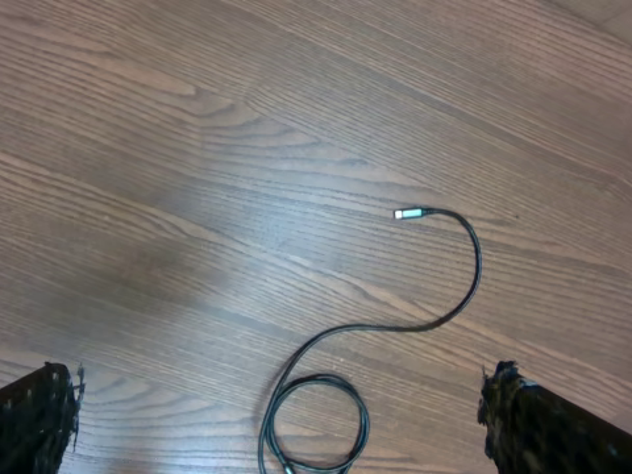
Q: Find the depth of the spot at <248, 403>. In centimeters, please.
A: 43 cm
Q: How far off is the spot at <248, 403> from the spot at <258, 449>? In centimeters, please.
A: 5 cm
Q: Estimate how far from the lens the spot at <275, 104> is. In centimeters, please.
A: 43 cm
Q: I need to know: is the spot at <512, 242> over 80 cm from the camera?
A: nope
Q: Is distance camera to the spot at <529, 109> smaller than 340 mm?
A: nope
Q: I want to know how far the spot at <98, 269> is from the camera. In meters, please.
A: 0.39 m
